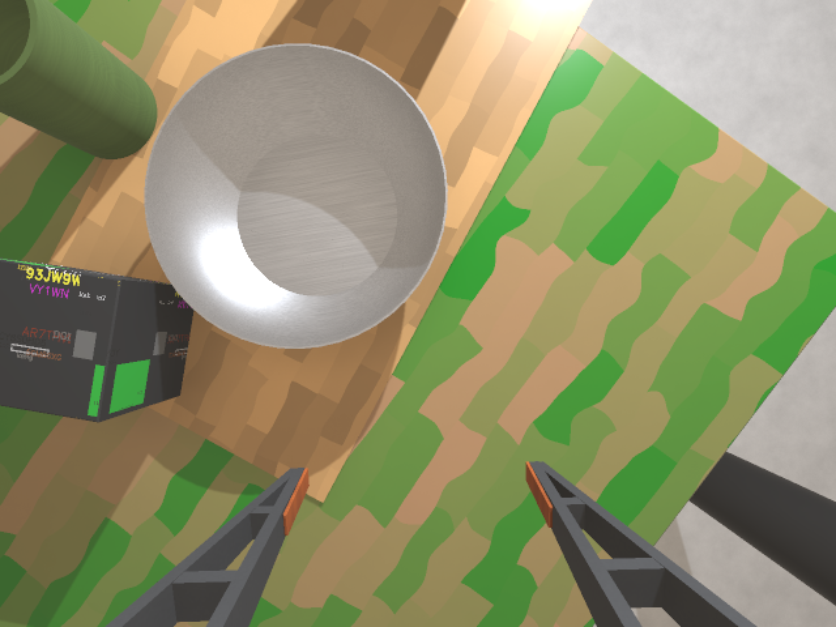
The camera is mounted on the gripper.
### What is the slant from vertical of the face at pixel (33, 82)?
Around 0°.

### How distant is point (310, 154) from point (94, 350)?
Around 0.16 metres.

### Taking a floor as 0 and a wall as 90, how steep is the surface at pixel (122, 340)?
Around 90°.

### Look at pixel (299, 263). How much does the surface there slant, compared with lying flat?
Around 0°.

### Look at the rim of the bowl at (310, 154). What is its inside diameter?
Around 0.16 metres.

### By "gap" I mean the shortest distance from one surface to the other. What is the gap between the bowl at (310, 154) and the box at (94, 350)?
Around 0.01 metres.

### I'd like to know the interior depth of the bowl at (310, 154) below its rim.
Around 0.04 metres.

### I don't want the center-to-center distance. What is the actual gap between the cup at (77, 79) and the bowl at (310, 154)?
Around 0.04 metres.

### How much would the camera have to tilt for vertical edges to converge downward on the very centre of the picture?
Around 1°.

